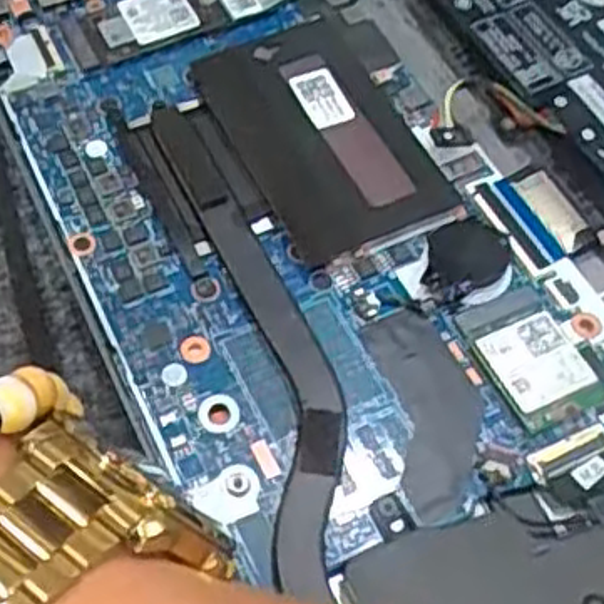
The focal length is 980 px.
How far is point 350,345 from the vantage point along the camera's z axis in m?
0.243

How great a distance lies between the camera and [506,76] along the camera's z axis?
0.287m

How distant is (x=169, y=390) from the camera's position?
9.20 inches

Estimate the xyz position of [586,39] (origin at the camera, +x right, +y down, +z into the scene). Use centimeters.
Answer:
(8.4, -7.8, 29.7)

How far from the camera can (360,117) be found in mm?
277

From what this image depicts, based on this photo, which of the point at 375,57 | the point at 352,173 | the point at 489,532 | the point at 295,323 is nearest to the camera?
the point at 489,532

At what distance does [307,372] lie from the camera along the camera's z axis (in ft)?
0.772

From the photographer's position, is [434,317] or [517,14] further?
[517,14]

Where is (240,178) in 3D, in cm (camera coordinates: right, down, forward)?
(-1.7, -3.3, 26.4)

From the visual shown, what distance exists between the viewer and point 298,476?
22.2cm

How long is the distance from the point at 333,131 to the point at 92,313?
3.29 inches

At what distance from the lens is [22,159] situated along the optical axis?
0.882 feet

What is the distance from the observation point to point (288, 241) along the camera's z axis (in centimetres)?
25.8

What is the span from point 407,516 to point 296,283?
0.064 meters

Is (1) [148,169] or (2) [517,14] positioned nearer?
(1) [148,169]

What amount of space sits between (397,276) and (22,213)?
0.338 ft

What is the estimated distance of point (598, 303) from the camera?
25.5 centimetres

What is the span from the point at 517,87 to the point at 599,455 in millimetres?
111

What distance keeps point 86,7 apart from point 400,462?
170mm

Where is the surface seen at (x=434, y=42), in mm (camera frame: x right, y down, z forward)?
(40, -79, 301)

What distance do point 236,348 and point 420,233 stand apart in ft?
0.192

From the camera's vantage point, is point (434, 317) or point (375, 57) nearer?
point (434, 317)

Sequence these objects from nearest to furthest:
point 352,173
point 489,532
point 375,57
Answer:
point 489,532, point 352,173, point 375,57
